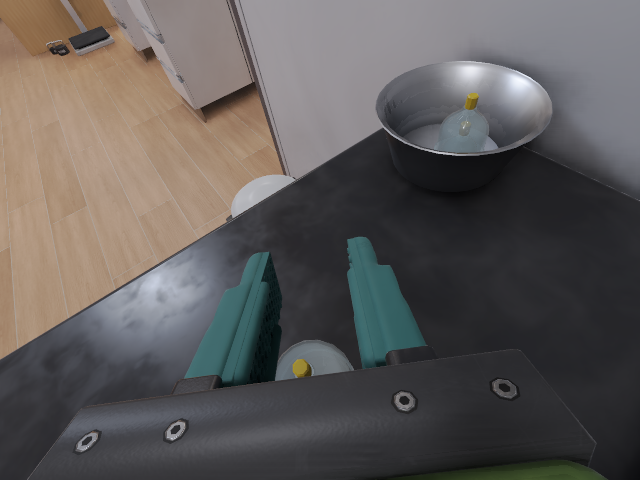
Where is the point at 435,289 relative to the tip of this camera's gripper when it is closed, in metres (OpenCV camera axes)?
(0.106, 0.029, 0.120)

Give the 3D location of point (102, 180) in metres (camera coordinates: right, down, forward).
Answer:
(-1.273, -0.348, 1.797)

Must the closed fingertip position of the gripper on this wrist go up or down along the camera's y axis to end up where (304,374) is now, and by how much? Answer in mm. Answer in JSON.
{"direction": "down", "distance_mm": 61}

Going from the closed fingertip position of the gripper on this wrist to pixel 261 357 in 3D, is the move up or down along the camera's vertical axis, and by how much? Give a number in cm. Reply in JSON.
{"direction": "down", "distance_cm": 2.7}

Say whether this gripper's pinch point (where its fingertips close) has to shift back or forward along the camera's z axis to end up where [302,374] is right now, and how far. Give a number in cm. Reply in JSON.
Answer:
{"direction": "forward", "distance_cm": 2.1}

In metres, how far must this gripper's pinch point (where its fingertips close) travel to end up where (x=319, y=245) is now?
0.17

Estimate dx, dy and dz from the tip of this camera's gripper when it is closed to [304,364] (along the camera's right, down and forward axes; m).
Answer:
(-0.006, 0.057, 0.023)

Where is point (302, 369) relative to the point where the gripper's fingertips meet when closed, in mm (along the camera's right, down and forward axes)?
(-7, 59, 22)

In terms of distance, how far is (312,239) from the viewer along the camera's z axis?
1.062 feet

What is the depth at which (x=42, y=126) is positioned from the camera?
2.30 m

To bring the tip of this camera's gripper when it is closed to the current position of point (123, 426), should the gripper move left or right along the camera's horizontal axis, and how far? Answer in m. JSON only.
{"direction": "left", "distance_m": 0.036}

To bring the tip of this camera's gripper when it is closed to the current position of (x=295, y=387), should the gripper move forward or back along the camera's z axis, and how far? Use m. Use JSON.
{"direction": "back", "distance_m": 0.090}

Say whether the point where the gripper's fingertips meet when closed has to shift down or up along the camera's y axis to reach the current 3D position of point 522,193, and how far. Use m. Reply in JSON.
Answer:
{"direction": "up", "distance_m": 0.063}

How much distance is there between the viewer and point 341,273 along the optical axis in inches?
11.62

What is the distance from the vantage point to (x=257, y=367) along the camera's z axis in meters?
0.10

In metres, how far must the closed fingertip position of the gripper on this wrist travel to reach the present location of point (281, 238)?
0.18

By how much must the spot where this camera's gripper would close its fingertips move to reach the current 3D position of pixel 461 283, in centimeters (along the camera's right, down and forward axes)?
(12.9, 2.4, 12.0)
